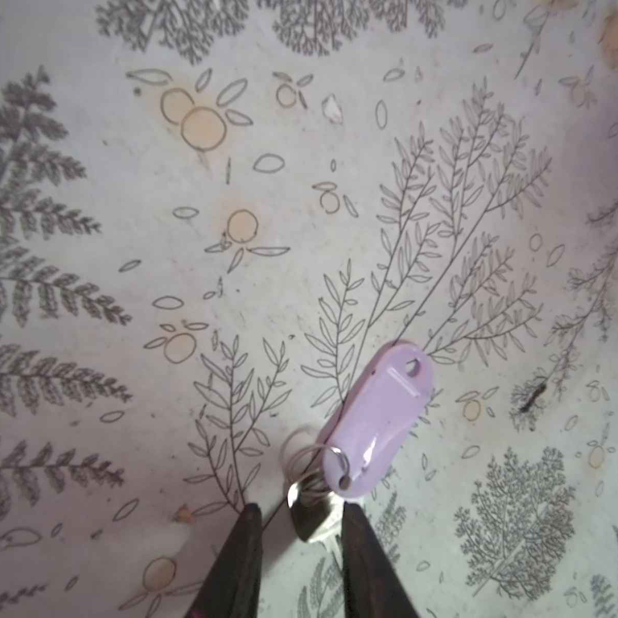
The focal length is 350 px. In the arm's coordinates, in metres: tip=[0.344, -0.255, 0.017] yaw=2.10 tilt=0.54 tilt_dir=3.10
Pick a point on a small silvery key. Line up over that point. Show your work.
Small silvery key: at (311, 519)
Where the gripper would land: (292, 510)
Error right in the image: about 0.005 m
Error up in the image: about -0.003 m
Image right, in the arm's axes = (cos(yaw), sin(yaw)) = (cos(2.10), sin(2.10)) = (-0.505, 0.863)
Image up, in the arm's axes = (-sin(yaw), cos(yaw)) = (-0.863, -0.505)
Move = error right * image right + error up * image up = 0.005 * (-0.505, 0.863) + (-0.003) * (-0.863, -0.505) = (0.000, 0.006) m
Goal = tip + move = (0.344, -0.255) + (0.000, 0.006) = (0.344, -0.249) m
Distance to move = sqrt(0.000^2 + 0.006^2) = 0.006 m
Lined up to begin with (within 0.02 m)? 0.006 < 0.02, so yes
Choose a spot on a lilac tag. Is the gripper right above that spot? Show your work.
Lilac tag: at (380, 417)
Where the gripper would land: (292, 510)
Error right in the image: about 0.028 m
Error up in the image: about 0.023 m
Image right, in the arm's axes = (cos(yaw), sin(yaw)) = (cos(2.10), sin(2.10)) = (-0.505, 0.863)
Image up, in the arm's axes = (-sin(yaw), cos(yaw)) = (-0.863, -0.505)
Move = error right * image right + error up * image up = 0.028 * (-0.505, 0.863) + 0.023 * (-0.863, -0.505) = (-0.034, 0.013) m
Goal = tip + move = (0.344, -0.255) + (-0.034, 0.013) = (0.310, -0.242) m
Distance to move = sqrt((-0.034)^2 + 0.013^2) = 0.036 m
Lined up (within 0.02 m)? 0.036 >= 0.02, so no
